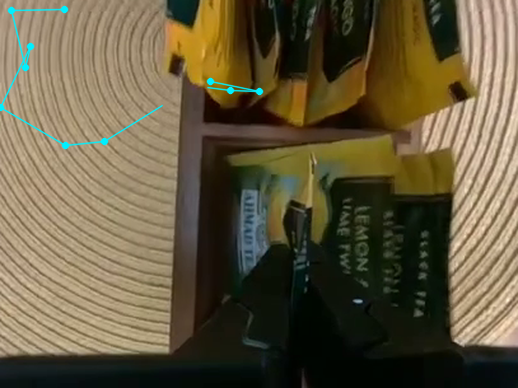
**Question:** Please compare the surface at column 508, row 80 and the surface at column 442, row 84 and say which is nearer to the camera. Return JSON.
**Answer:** {"value": "surface at column 442, row 84"}

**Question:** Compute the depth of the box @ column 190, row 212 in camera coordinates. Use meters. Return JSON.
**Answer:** {"value_m": 0.13}

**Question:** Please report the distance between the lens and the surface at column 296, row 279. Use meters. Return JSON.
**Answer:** {"value_m": 0.09}

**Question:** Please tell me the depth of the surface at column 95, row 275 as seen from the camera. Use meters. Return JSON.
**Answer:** {"value_m": 0.19}

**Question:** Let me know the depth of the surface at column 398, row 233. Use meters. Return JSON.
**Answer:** {"value_m": 0.11}

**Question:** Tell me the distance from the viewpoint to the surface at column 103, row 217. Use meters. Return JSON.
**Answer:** {"value_m": 0.19}

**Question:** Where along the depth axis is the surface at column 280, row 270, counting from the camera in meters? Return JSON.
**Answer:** {"value_m": 0.09}

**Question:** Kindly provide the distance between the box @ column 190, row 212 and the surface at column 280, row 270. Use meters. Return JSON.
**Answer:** {"value_m": 0.05}

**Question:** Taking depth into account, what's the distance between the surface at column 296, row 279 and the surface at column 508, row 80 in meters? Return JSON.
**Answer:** {"value_m": 0.15}

